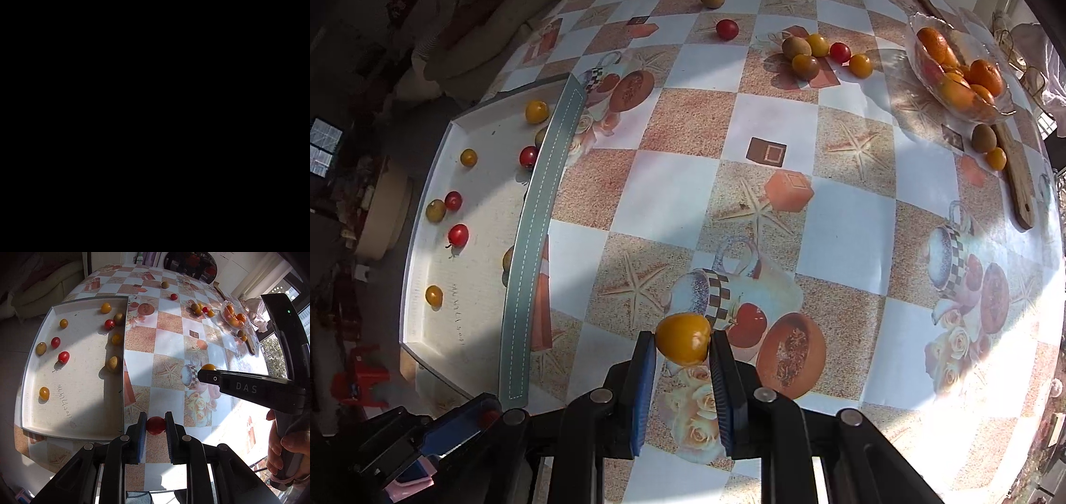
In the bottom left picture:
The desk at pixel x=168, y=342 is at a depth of 0.241 meters.
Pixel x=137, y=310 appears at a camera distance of 0.253 meters.
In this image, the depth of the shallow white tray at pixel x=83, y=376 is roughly 0.182 meters.
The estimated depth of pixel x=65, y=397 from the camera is 0.164 meters.
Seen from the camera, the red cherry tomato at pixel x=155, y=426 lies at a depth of 0.114 meters.
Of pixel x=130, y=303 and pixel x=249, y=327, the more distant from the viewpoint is pixel x=249, y=327.
